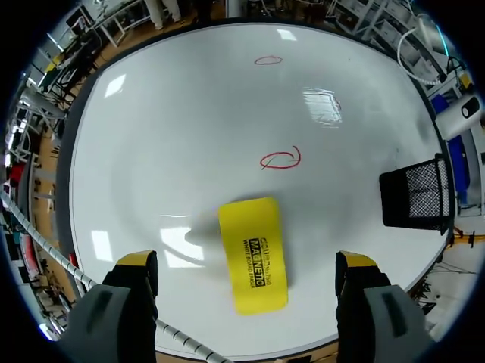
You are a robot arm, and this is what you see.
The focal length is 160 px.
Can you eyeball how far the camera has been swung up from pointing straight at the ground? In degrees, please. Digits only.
9
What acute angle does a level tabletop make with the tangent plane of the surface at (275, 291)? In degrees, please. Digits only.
2
